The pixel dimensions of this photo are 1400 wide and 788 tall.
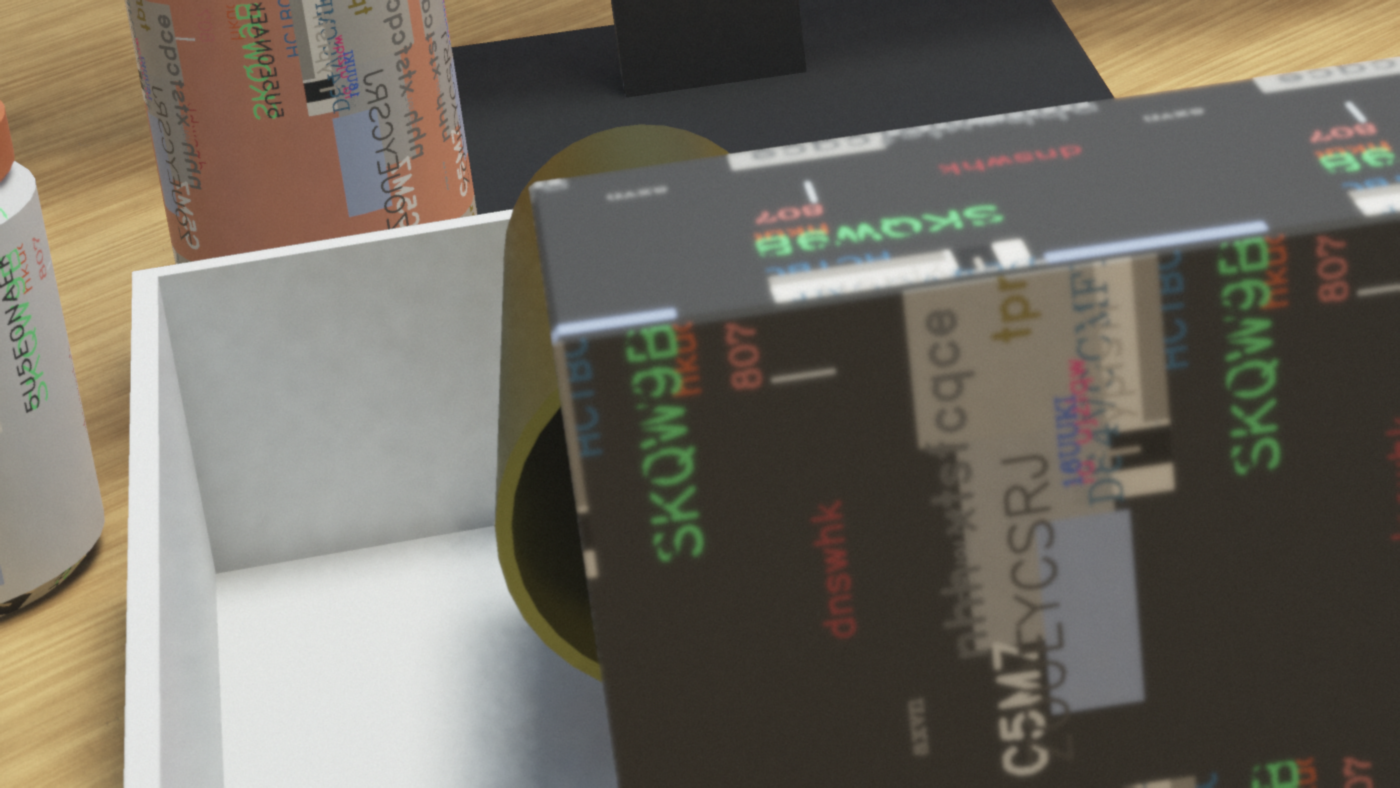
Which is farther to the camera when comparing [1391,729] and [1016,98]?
[1016,98]

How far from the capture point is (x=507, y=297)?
0.672 m

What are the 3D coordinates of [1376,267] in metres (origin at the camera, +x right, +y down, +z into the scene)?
(0.074, -0.014, 0.372)

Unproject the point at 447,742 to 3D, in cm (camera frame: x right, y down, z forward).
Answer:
(-5.0, 6.9, 67.8)

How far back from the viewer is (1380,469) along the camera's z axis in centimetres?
38.1

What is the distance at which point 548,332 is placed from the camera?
0.623 meters

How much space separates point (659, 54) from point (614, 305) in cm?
65.3

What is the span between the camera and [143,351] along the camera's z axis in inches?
27.40

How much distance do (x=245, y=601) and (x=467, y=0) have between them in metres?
0.465

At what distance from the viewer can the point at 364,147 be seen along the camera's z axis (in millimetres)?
809

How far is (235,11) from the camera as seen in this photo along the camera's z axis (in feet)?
2.596

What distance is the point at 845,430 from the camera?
1.223 feet

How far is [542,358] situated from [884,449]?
247 millimetres

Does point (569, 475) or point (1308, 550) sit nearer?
point (1308, 550)

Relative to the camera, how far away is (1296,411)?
37.7cm

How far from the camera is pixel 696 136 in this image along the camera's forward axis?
700mm

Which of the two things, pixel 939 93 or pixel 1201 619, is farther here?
pixel 939 93

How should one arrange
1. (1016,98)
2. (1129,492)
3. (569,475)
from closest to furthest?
(1129,492) → (569,475) → (1016,98)

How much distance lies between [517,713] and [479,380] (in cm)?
9.8

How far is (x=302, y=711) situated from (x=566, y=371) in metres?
0.344

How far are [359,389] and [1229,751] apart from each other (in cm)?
38.7

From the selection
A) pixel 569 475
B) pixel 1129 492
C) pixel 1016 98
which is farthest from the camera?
pixel 1016 98

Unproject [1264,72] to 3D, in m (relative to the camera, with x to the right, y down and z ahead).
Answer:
(0.166, -0.095, 1.005)
